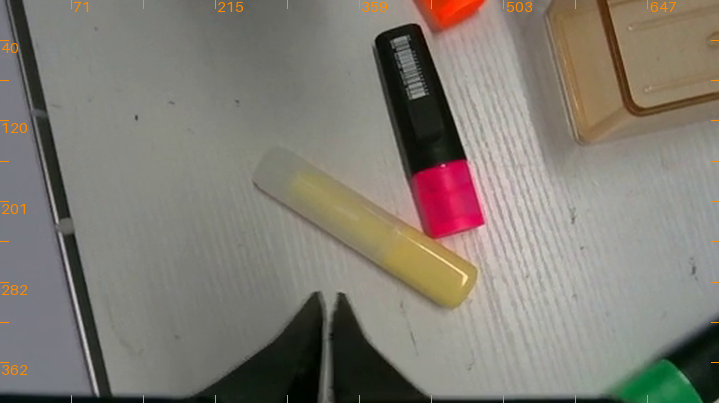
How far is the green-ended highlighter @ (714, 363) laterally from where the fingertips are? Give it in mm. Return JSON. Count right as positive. {"right_mm": 169}
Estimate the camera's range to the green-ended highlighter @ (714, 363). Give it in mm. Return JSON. {"value_mm": 242}
